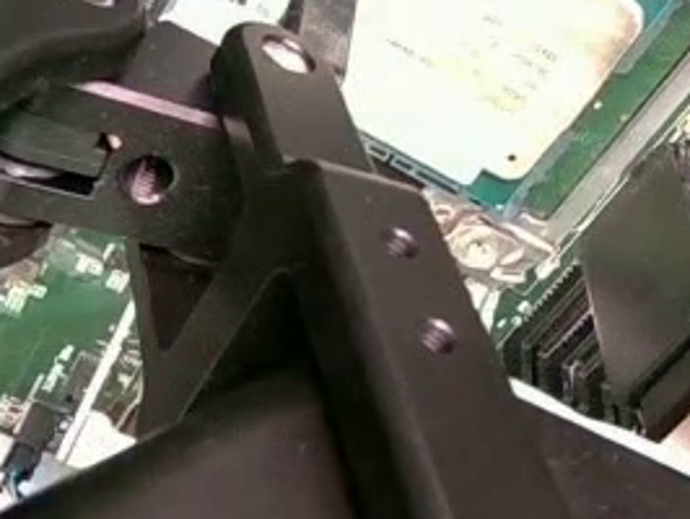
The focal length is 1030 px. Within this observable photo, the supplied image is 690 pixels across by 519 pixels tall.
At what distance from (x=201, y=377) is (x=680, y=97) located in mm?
113

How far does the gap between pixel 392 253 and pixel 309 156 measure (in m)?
0.017

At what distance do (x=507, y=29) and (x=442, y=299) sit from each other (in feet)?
0.297

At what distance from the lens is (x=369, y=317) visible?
0.081 meters

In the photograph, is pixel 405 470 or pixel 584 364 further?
pixel 584 364

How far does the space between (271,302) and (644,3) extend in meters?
0.099

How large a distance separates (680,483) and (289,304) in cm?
4.0

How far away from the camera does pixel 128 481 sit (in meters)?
0.067

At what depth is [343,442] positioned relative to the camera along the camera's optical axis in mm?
77

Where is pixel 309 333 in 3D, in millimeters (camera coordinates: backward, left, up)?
(-88, 3, -6)

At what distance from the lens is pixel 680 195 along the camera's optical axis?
0.481ft

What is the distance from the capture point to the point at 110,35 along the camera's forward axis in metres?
0.105

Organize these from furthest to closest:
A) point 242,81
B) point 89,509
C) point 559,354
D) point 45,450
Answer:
point 45,450
point 559,354
point 242,81
point 89,509

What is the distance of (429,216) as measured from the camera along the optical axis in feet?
0.318

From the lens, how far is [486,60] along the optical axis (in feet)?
0.557

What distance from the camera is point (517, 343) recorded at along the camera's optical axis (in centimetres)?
21.3

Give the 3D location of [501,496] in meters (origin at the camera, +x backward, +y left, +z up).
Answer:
(-0.071, -0.011, -0.016)

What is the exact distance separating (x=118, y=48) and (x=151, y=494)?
0.056 metres

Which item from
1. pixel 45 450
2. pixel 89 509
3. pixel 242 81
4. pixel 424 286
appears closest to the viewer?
pixel 89 509

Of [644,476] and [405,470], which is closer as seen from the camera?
[405,470]

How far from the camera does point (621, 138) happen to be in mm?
184

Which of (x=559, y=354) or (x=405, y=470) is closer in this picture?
(x=405, y=470)

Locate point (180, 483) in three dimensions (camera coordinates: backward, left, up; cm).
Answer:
(-6.8, 1.1, -1.5)
